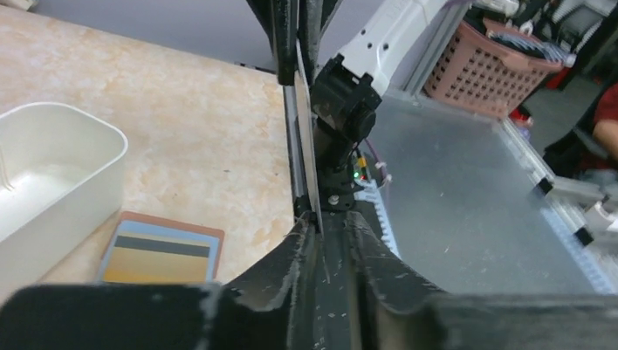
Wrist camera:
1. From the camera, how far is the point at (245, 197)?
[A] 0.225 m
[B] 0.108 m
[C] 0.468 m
[C] 0.468 m
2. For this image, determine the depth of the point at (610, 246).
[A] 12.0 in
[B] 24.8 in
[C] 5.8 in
[B] 24.8 in
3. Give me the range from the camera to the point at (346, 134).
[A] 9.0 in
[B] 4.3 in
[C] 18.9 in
[C] 18.9 in
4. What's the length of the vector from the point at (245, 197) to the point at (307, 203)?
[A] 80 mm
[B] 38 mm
[A] 80 mm
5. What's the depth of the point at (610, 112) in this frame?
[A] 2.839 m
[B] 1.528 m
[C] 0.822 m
[B] 1.528 m
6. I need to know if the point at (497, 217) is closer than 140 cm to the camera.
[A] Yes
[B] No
[A] Yes
